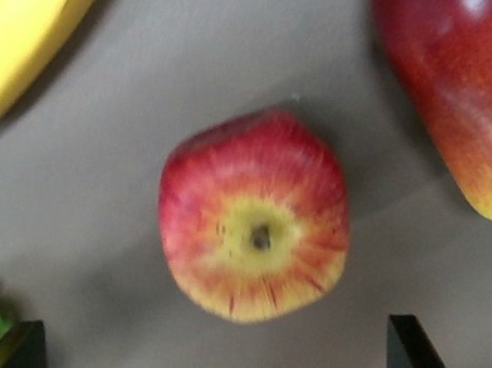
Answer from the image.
- What horizontal-and-vertical displacement aligns the gripper with the apple at (254,203) (centimeters)? Write numbers in words.
- right one centimetre and up three centimetres
- What horizontal-and-vertical displacement aligns the gripper with the banana (centimeters)? Write numbers in words.
- left seven centimetres and up nine centimetres
- Tell me whether the jaws would still fall short of the banana once pushed 7 centimetres along their axis.
- no
- After a 3 centimetres push forward along its pointing axis, is the end effector still shy of the apple at (254,203)?
- no
